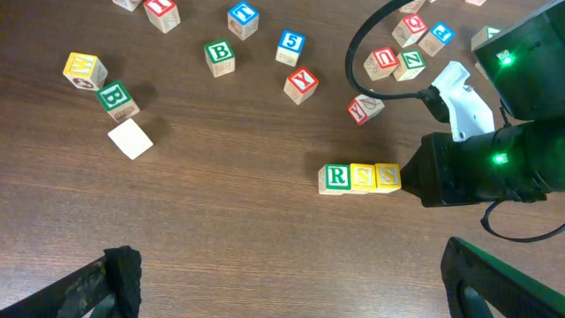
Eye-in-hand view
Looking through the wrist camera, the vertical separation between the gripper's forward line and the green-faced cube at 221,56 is 0.030 m up.
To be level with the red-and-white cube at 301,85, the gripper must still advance 0.296 m.
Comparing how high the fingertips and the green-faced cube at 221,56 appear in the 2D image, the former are lower.
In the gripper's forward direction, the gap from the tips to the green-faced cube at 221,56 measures 0.306 m.
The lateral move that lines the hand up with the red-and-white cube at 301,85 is 0.023 m to the right.
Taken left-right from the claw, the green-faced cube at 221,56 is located 0.077 m to the left.
